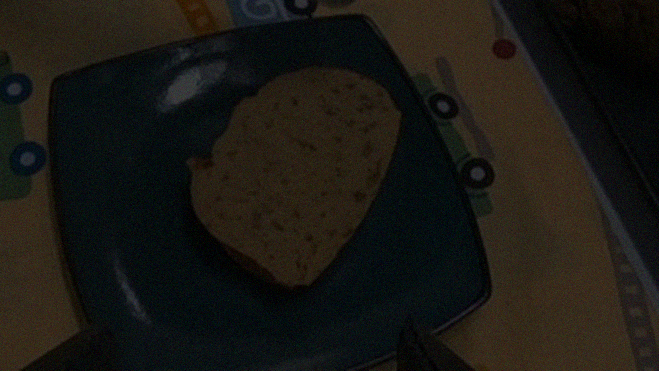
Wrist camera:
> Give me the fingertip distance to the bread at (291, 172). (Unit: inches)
Straight-line range from the fingertips to the bread at (291, 172): 8.7in.
